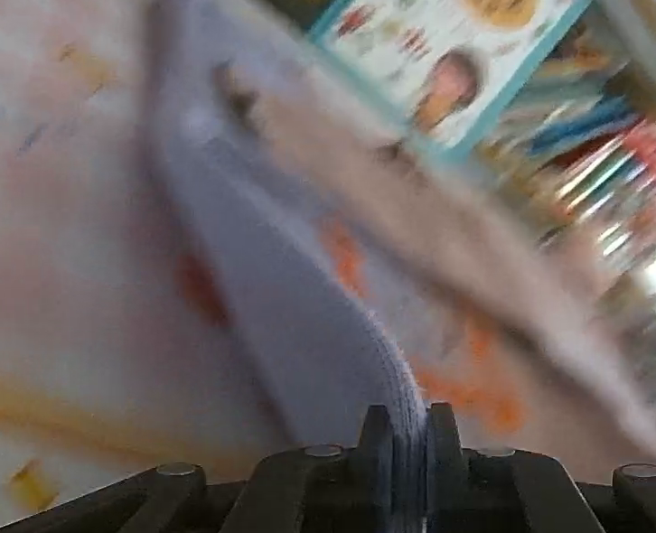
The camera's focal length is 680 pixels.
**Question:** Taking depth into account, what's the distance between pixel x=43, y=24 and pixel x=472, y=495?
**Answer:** 11.7 in

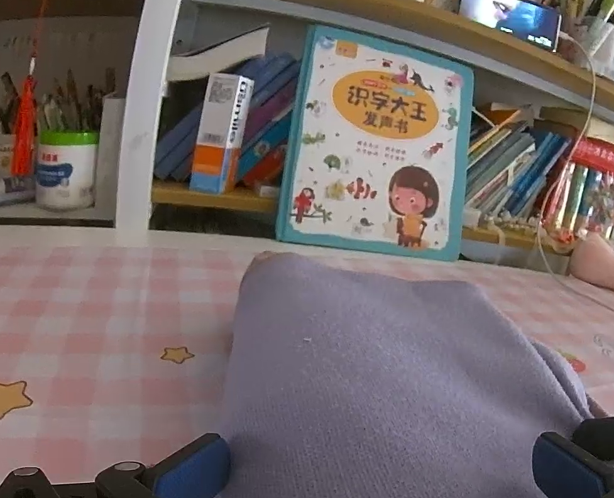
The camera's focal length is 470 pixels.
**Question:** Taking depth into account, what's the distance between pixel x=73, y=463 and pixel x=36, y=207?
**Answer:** 19.8 in

